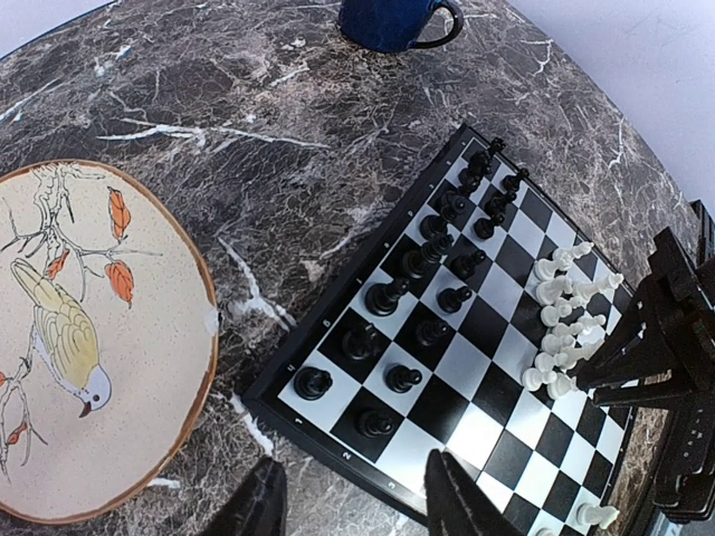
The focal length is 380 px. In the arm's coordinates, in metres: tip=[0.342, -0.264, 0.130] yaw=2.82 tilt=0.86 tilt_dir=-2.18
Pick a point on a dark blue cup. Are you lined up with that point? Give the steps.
Dark blue cup: at (391, 20)
Spot straight below the gripper: (294, 448)
Offset right in the image ≈ 0.061 m
Offset up in the image ≈ 0.333 m
Image right, in the arm's axes = (cos(yaw), sin(yaw)) = (cos(2.82), sin(2.82)) = (-0.949, 0.316)
Image up, in the arm's axes = (-sin(yaw), cos(yaw)) = (-0.316, -0.949)
Move = offset right × image right + offset up × image up = 0.061 × (-0.949, 0.316) + 0.333 × (-0.316, -0.949) = (-0.163, -0.297) m
Goal = tip + move = (0.342, -0.264) + (-0.163, -0.297) = (0.179, -0.561) m
Length of the move = √((-0.163)² + (-0.297)²) = 0.339 m
Lined up (within 0.02 m)? 0.339 ≥ 0.02, so no
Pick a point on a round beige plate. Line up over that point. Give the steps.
Round beige plate: at (112, 335)
Spot straight below the gripper: (294, 448)
Offset right in the image ≈ -0.102 m
Offset up in the image ≈ 0.051 m
Image right, in the arm's axes = (cos(yaw), sin(yaw)) = (cos(2.82), sin(2.82)) = (-0.949, 0.316)
Image up, in the arm's axes = (-sin(yaw), cos(yaw)) = (-0.316, -0.949)
Move = offset right × image right + offset up × image up = -0.102 × (-0.949, 0.316) + 0.051 × (-0.316, -0.949) = (0.081, -0.081) m
Goal = tip + move = (0.342, -0.264) + (0.081, -0.081) = (0.423, -0.345) m
Length of the move = √(0.081² + (-0.081)²) = 0.115 m
Already lined up (within 0.02 m)? 0.115 ≥ 0.02, so no
